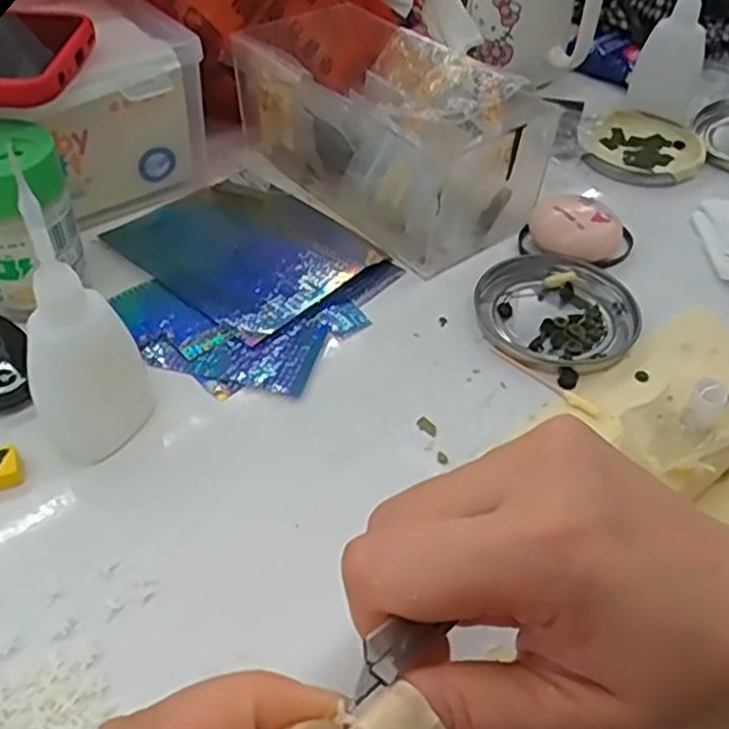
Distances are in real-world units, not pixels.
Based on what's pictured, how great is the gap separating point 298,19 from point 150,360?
9.56 inches

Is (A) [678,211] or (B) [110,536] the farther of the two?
(A) [678,211]

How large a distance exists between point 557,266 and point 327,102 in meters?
0.149

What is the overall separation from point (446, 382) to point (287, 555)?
0.110 meters

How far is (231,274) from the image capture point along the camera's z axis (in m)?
0.379

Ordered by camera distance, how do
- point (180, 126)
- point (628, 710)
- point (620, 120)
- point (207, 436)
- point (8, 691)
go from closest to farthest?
point (628, 710)
point (8, 691)
point (207, 436)
point (180, 126)
point (620, 120)

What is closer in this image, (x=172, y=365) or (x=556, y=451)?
(x=556, y=451)

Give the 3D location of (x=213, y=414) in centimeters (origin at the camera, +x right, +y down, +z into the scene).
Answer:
(-6.5, 2.1, 32.1)

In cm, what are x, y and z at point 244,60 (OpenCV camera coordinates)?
(-6.7, -17.1, 41.5)

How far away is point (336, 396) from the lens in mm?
327

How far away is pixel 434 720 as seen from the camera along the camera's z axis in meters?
0.153

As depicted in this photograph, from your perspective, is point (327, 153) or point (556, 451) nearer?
point (556, 451)

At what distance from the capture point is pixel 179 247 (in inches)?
15.55

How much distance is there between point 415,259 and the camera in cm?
38.5

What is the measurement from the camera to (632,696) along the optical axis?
6.31 inches

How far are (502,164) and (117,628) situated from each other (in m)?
0.267

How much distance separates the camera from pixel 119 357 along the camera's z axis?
284 mm

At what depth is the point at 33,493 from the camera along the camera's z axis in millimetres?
289

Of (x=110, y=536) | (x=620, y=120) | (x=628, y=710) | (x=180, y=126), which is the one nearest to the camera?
(x=628, y=710)

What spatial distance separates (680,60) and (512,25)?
11.8cm

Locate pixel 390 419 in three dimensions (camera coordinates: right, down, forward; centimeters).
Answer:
(1.1, 2.4, 32.0)

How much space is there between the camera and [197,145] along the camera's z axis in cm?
42.1

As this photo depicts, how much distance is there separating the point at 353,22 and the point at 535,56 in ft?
0.453
